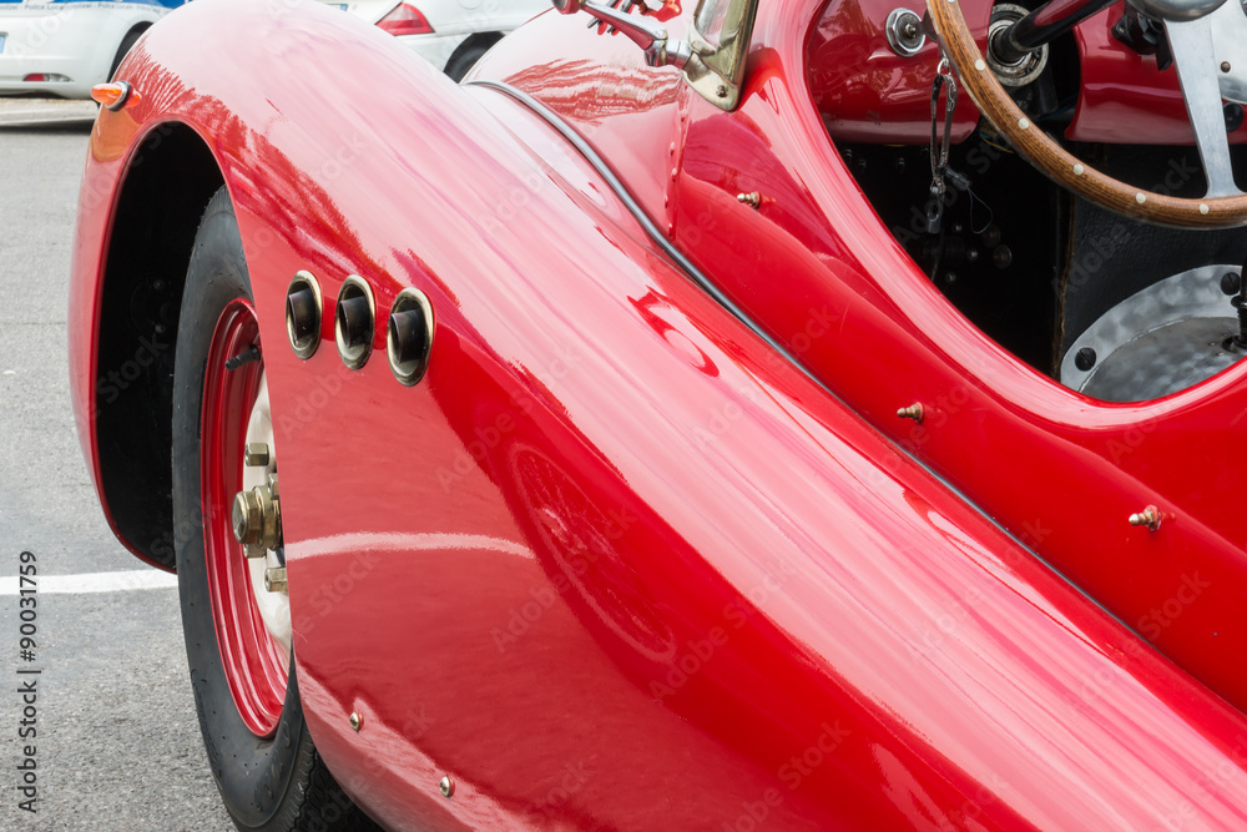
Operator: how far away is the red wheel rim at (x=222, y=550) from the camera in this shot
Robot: About 199.0 cm
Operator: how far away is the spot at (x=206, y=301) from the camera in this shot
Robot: About 184.1 cm
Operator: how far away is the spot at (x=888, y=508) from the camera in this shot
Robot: About 136.1 cm
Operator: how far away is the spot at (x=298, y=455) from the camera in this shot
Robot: About 163.3 cm
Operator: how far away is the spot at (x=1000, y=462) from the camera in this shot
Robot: About 142.8 cm
